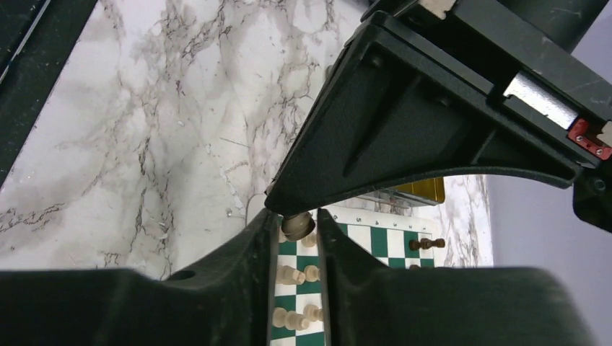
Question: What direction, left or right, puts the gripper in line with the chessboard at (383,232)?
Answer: right

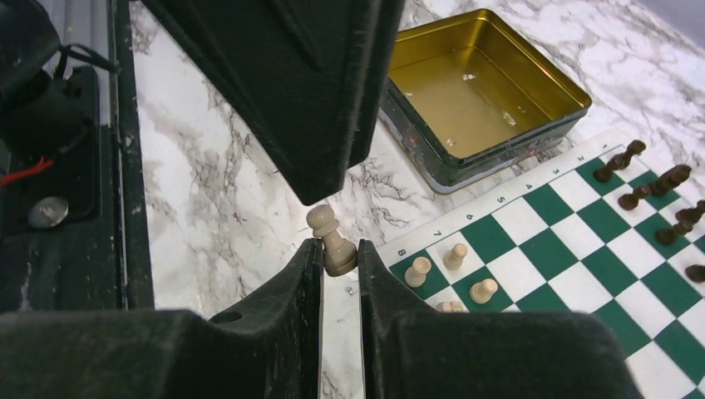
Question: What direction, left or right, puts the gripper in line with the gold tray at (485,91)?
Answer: right

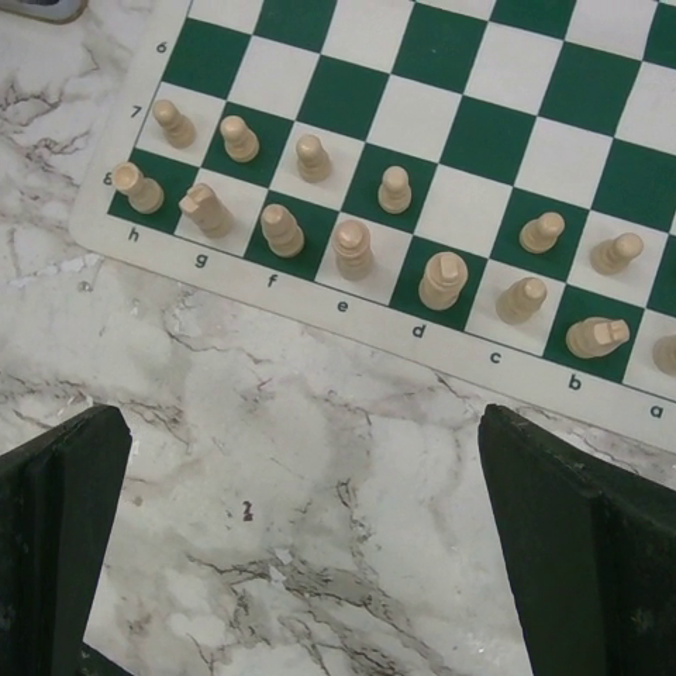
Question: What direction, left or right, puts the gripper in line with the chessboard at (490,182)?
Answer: right

